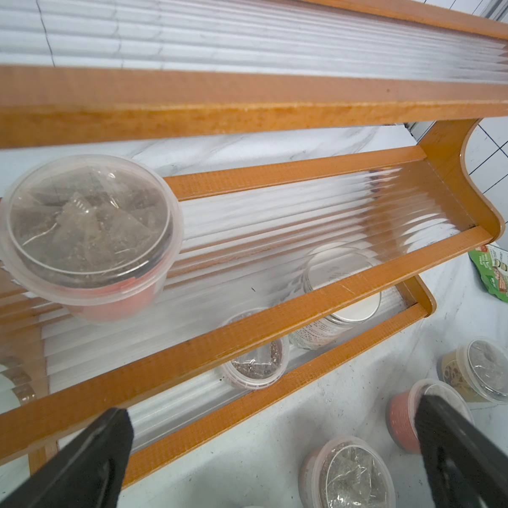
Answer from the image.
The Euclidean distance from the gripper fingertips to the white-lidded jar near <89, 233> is 10 cm.
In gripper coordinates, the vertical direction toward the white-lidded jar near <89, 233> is up.
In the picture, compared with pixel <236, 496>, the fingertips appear higher.
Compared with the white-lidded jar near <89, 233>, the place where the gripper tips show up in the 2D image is lower.
